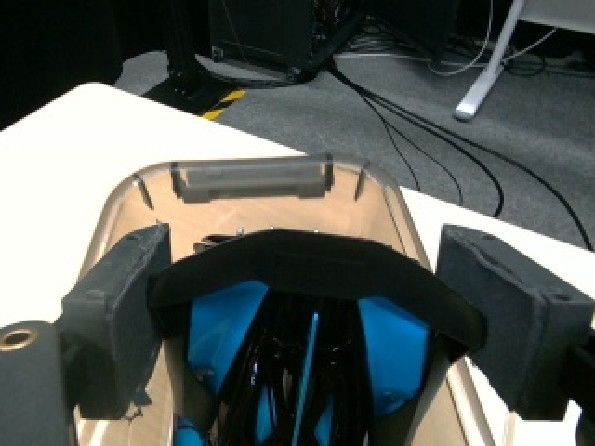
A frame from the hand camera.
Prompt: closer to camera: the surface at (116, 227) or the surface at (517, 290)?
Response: the surface at (517, 290)

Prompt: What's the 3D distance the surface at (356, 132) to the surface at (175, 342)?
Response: around 150.4 cm

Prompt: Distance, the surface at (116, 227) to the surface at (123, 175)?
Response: around 23.5 cm

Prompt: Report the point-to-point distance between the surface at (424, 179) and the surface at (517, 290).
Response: around 135.0 cm

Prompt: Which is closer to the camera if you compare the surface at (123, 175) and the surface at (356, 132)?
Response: the surface at (123, 175)

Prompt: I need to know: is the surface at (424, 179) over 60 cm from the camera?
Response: yes

